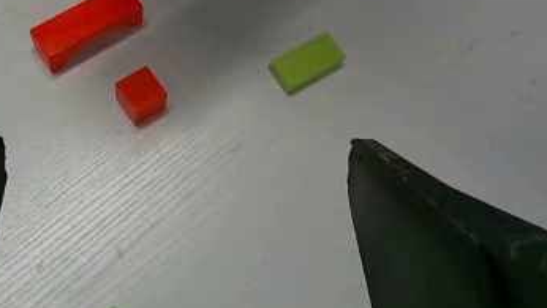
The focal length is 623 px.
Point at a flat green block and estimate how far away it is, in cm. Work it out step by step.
Pixel: (307, 62)
Opposite edges: (275, 81), (338, 45)
Apparent size = sqrt((338 - 275)^2 + (81 - 45)^2) = 73 px
True size ≈ 5.4 cm
Depth = focal length * true size / apparent size = 623 * 5.4 / 73 = 46.1 cm
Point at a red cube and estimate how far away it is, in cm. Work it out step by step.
Pixel: (141, 95)
Opposite edges: (128, 76), (156, 117)
Apparent size = sqrt((156 - 128)^2 + (117 - 76)^2) = 50 px
True size ≈ 3.4 cm
Depth = focal length * true size / apparent size = 623 * 3.4 / 50 = 42.4 cm
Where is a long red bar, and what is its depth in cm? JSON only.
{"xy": [84, 27], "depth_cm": 41.8}
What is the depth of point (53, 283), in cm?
37.2
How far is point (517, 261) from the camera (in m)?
0.07
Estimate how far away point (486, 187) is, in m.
0.43
